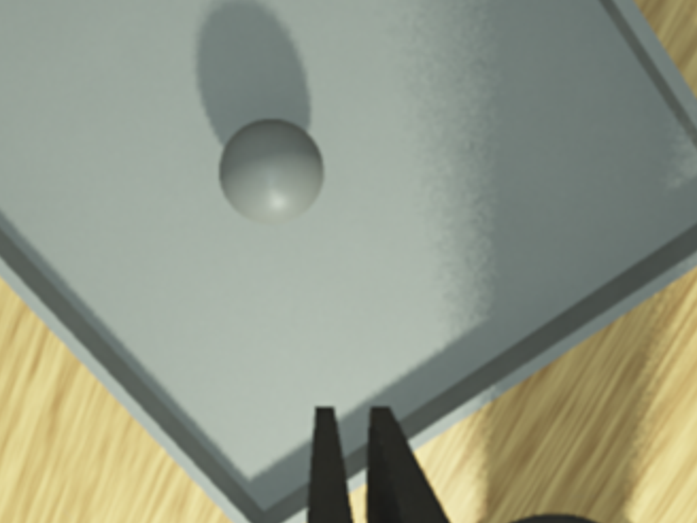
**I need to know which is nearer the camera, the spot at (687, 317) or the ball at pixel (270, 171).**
The ball at pixel (270, 171)

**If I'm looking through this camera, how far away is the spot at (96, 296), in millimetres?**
~403 mm

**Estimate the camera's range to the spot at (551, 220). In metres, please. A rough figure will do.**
~0.40 m

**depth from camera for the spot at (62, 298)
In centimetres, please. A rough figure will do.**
~40 cm

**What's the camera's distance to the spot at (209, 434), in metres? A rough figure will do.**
~0.43 m

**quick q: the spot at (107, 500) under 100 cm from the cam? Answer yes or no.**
Yes

